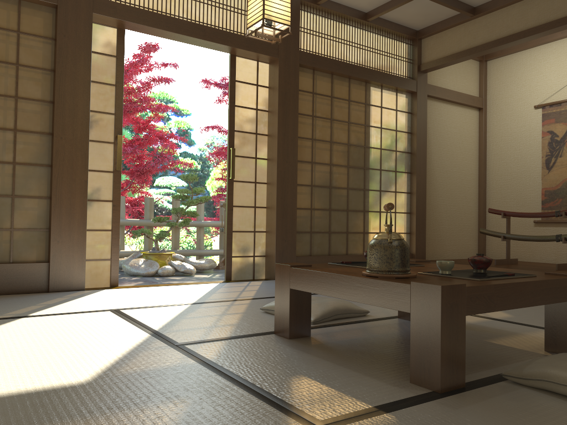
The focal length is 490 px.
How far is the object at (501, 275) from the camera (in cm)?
199.2
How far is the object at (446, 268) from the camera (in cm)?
207.6
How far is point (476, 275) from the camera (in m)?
2.091
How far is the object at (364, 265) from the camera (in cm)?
254.7
